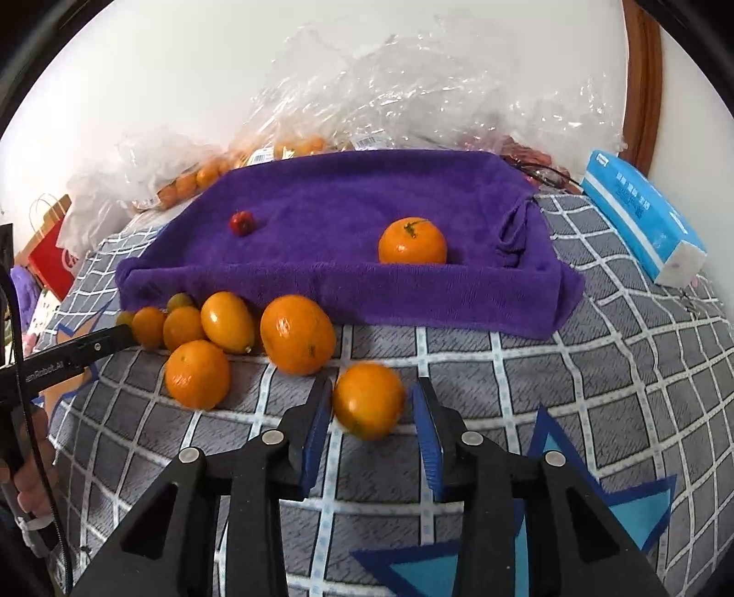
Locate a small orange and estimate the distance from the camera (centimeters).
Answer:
(369, 399), 10.8 centimeters

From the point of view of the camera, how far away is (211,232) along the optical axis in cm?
25.6

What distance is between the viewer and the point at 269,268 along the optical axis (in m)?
0.155

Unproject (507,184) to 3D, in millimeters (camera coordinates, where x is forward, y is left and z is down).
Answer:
(214, -121, -115)

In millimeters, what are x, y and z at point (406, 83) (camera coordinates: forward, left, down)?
(246, -39, -265)

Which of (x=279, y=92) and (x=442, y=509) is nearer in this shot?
(x=442, y=509)

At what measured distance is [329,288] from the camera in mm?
154

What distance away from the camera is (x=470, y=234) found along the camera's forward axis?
20.9 cm

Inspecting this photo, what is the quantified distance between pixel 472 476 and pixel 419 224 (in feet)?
0.447

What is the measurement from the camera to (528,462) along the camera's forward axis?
0.220 ft

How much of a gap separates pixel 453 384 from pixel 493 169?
0.223m

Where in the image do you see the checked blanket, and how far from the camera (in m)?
[573,367], 0.126 m

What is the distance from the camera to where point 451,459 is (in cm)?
7.1

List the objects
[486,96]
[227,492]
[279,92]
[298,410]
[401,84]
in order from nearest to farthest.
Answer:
[227,492] < [298,410] < [486,96] < [401,84] < [279,92]

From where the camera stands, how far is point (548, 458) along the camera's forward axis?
63 millimetres

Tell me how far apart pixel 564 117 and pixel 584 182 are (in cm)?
13.7

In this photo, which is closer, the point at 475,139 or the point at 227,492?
the point at 227,492

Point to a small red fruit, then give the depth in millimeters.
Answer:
[241,222], 235 millimeters

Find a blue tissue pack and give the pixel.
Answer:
[642, 220]

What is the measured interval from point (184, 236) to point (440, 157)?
0.284m

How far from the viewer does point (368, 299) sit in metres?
0.155

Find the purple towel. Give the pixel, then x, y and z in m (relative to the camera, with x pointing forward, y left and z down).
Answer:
[344, 206], at (0.255, 0.027, -0.101)
